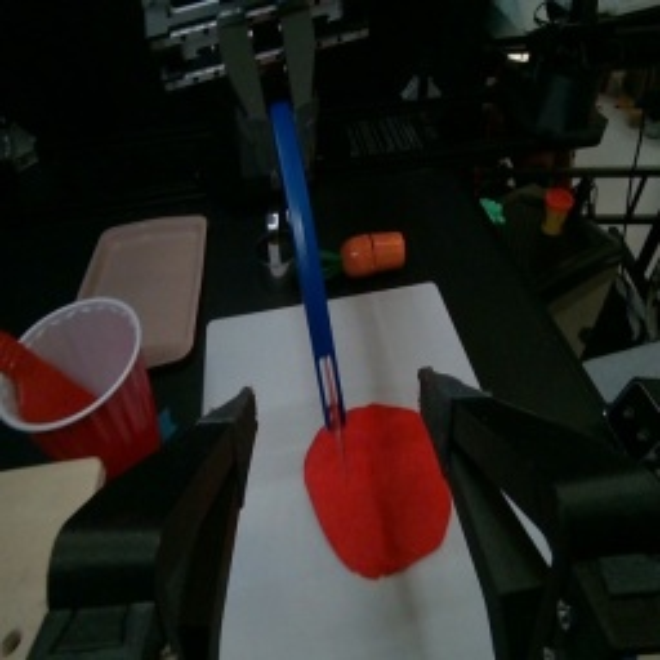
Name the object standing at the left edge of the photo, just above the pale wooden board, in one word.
Cup
Which of these two is further from the camera: the point at <426, 522>, the point at <243, 349>?
the point at <243, 349>
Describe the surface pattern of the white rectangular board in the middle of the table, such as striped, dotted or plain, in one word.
Plain
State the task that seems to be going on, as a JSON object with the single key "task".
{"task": "using a blue tool on a flattened red dough-like piece"}
